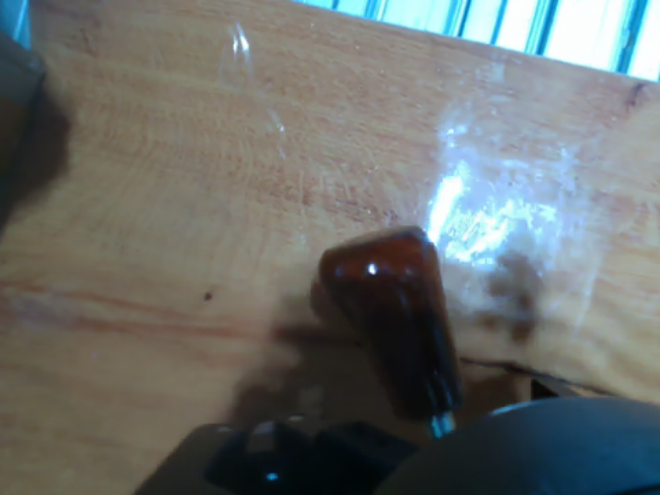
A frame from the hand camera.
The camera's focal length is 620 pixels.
depth of point [322, 90]
In cm, please. Use a full sentence.
=> In camera coordinates, point [322, 90] has a depth of 35.1 cm.
From the camera, how far is point [282, 149] in cm? Use a full sentence.
=> The image puts point [282, 149] at a depth of 35.3 cm.
For this image, determine the depth of point [33, 162]. In cm, please. Use a full sentence.
=> The depth of point [33, 162] is 36.7 cm.
What's the camera depth reading for point [340, 128] in cm? Use a full sentence.
=> Looking through the camera, point [340, 128] is about 35.0 cm away.
Point [253, 242] and point [340, 128]: distance in cm? Use a full sentence.
=> From point [253, 242] to point [340, 128] it is 8.1 cm.
